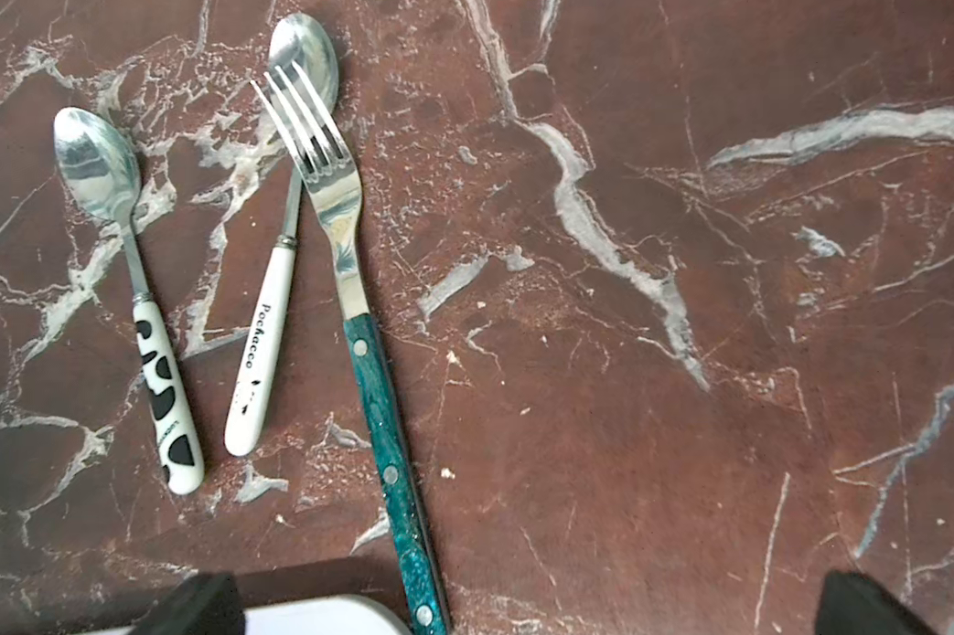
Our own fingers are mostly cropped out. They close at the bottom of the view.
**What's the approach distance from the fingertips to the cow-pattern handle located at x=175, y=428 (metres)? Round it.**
About 0.14 metres, forward only.

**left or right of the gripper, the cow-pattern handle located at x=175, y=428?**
That's left.

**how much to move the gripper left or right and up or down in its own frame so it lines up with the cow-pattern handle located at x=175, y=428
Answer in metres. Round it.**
It's 0.15 metres left and 0.09 metres down in the gripper's frame.

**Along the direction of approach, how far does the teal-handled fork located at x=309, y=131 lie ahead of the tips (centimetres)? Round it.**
20 centimetres.

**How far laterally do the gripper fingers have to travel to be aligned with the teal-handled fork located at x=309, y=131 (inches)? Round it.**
Roughly 4 inches left.

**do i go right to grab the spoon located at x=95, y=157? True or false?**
false

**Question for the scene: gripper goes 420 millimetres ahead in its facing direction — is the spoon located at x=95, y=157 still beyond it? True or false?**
false

